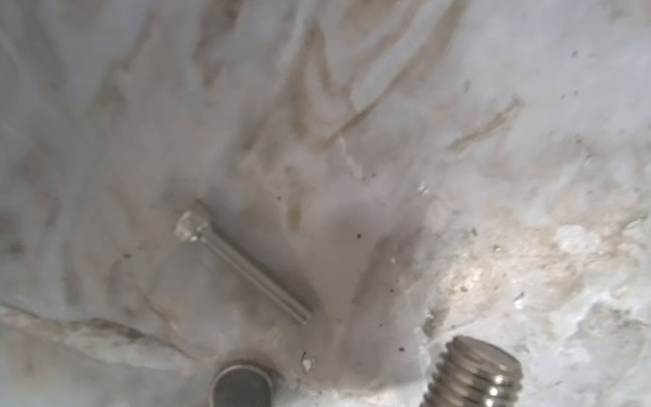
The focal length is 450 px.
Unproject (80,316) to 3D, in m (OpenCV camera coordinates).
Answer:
(-0.056, 0.026, 0.114)

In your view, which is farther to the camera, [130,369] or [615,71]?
[130,369]

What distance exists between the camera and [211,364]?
0.381 feet

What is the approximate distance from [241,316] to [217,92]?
0.05m

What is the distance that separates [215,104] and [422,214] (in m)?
0.05

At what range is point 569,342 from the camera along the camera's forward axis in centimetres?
11.1

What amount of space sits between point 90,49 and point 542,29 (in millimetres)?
91

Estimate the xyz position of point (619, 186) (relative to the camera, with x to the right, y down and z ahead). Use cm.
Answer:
(7.1, -0.4, 10.0)

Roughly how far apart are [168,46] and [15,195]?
45 mm

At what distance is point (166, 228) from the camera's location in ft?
0.35

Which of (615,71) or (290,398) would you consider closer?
(615,71)

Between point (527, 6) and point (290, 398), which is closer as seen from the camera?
point (527, 6)

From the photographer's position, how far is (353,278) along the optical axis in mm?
109

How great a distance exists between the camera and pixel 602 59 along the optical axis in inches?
3.69

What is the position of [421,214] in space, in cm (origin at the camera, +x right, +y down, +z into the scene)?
(2.3, 0.3, 10.4)

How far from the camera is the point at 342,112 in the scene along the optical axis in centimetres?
10.0

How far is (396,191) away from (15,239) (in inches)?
3.28

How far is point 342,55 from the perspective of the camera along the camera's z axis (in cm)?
9.7

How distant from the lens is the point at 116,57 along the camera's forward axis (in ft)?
0.33

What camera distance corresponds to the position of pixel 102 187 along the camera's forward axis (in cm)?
10.6
